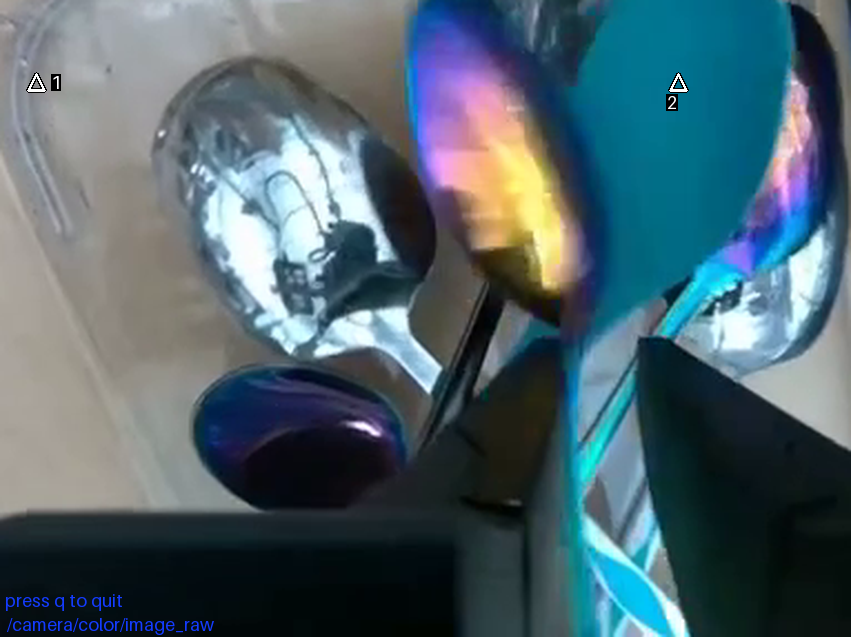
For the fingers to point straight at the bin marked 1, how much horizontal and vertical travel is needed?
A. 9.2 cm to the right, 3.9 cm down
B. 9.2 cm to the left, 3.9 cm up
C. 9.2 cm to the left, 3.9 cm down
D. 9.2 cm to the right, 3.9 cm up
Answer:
B.
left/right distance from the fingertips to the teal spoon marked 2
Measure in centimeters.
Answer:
1.0 cm to the right
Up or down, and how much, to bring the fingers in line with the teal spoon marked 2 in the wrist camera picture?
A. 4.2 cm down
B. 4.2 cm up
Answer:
B.
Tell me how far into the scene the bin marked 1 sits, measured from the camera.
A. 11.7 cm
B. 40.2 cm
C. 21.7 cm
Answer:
A.
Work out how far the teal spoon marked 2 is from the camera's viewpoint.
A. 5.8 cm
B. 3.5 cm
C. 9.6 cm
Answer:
C.
